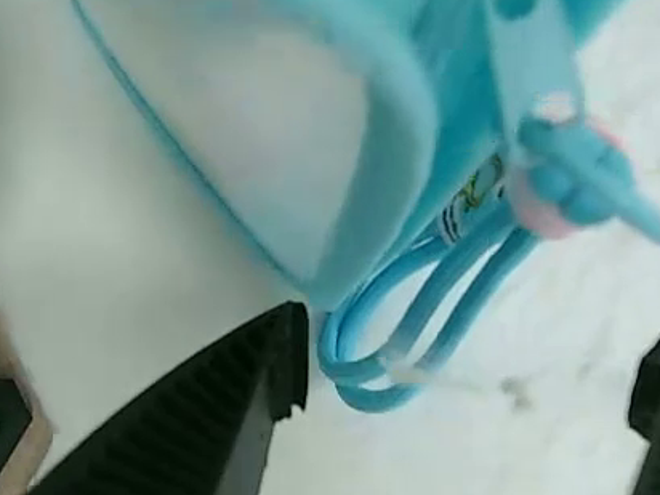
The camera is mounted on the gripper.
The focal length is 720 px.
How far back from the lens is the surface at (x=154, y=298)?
202 millimetres.

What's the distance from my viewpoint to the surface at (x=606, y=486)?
193 millimetres.

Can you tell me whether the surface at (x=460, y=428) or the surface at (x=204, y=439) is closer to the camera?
The surface at (x=204, y=439).

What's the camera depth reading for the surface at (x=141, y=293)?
202 millimetres.

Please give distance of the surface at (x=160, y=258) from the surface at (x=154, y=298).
11 millimetres.

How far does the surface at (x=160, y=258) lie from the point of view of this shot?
203 millimetres.

